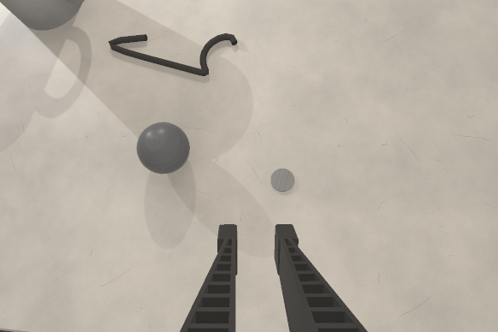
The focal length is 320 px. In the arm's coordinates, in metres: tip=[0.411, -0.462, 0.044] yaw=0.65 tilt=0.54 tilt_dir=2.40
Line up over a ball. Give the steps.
Ball: at (163, 147)
Going straight down, the gripper lands at: (261, 244)
Gap right in the picture ~ -0.071 m
Gap up in the picture ~ 0.072 m
Picture right, in the arm's axes = (cos(yaw), sin(yaw)) = (cos(0.65), sin(0.65)) = (0.796, 0.605)
Picture up, in the arm's axes = (-sin(yaw), cos(yaw)) = (-0.605, 0.796)
Move = gap right * picture right + gap up * picture up = -0.071 * (0.796, 0.605) + 0.072 * (-0.605, 0.796) = (-0.100, 0.014) m
Target = tip + move = (0.411, -0.462) + (-0.100, 0.014) = (0.311, -0.448) m
Length of the move = sqrt((-0.100)**2 + 0.014**2) = 0.101 m
Lined up before the move (within 0.02 m)? 0.101 >= 0.02, so no
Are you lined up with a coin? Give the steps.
Coin: at (282, 180)
Going straight down, the gripper lands at: (261, 244)
Gap right in the picture ~ 0.019 m
Gap up in the picture ~ 0.052 m
Picture right, in the arm's axes = (cos(yaw), sin(yaw)) = (cos(0.65), sin(0.65)) = (0.796, 0.605)
Picture up, in the arm's axes = (-sin(yaw), cos(yaw)) = (-0.605, 0.796)
Move = gap right * picture right + gap up * picture up = 0.019 * (0.796, 0.605) + 0.052 * (-0.605, 0.796) = (-0.016, 0.053) m
Target = tip + move = (0.411, -0.462) + (-0.016, 0.053) = (0.395, -0.409) m
Length of the move = sqrt((-0.016)**2 + 0.053**2) = 0.055 m
Lined up (within 0.02 m)? 0.055 >= 0.02, so no
